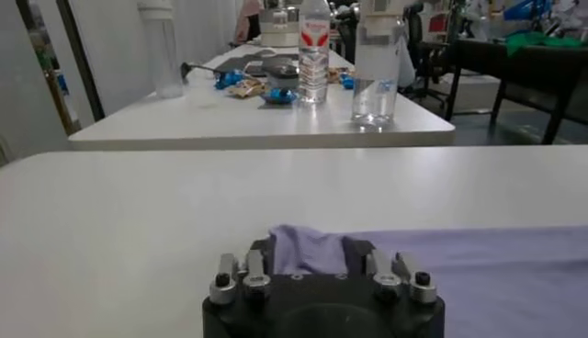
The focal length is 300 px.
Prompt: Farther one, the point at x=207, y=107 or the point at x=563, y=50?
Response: the point at x=563, y=50

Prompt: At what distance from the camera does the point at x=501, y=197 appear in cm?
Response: 28.5 cm

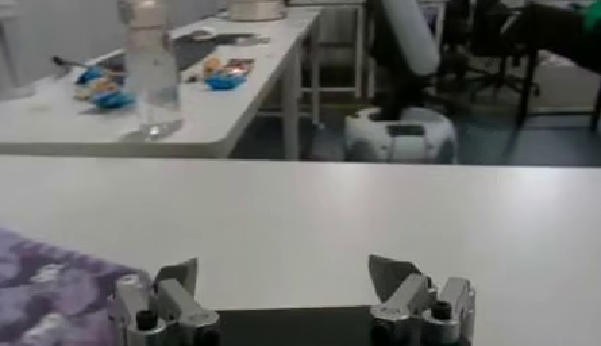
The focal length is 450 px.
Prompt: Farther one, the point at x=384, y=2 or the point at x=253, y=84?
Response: the point at x=384, y=2

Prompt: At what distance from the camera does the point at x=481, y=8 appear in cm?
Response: 357.0 cm

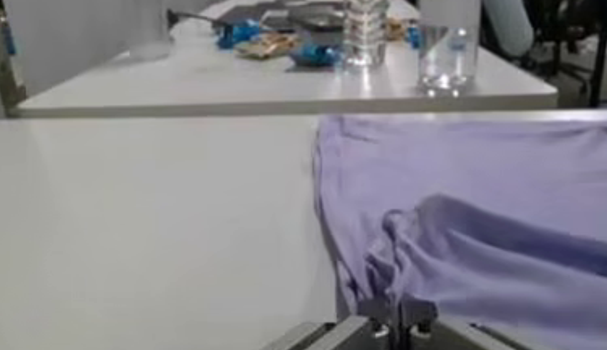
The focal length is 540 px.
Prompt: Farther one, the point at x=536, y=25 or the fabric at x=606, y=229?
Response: the point at x=536, y=25

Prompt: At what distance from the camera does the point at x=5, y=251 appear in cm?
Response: 30.8 cm

